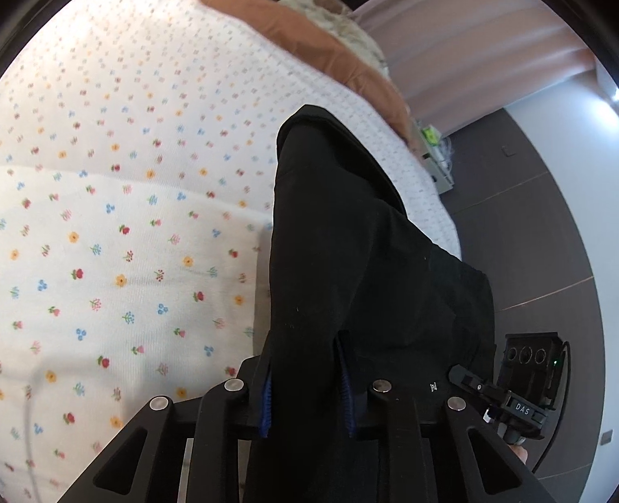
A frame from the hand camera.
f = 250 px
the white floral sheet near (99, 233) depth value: 11.2 cm
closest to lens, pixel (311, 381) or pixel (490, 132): pixel (311, 381)
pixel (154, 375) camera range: 10.6 cm
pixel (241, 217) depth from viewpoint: 19.2 cm
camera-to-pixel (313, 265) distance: 10.1 cm
